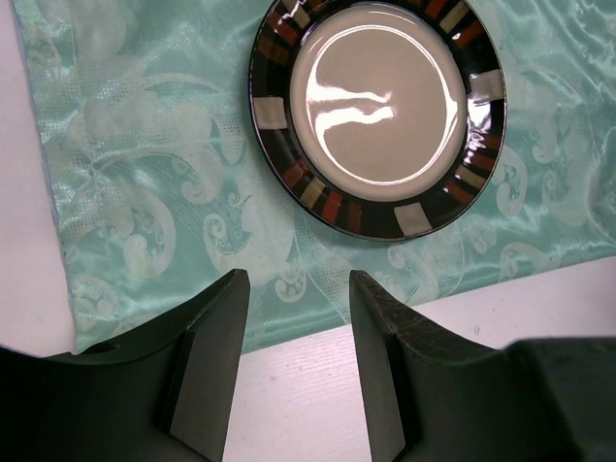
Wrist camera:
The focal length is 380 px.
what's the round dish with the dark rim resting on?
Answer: a patterned, shiny cloth
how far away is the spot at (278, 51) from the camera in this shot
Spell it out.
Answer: twenty-eight centimetres
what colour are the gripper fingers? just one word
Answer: black
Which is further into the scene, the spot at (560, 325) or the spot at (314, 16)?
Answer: the spot at (560, 325)
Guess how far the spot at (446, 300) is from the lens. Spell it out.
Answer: thirty-four centimetres
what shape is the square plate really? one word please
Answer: round
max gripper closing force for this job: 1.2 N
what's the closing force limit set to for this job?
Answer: the closing force limit is 1.2 N.
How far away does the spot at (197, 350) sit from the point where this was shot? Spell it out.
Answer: nine centimetres
